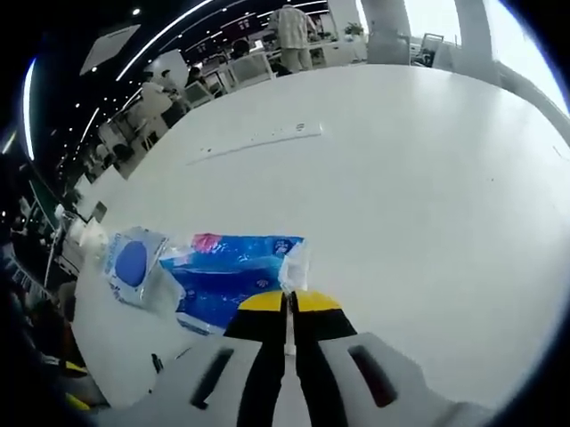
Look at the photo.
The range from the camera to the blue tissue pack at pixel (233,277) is 0.134 m.
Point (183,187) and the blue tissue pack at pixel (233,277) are 0.251 m apart.
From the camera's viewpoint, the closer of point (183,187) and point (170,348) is point (170,348).
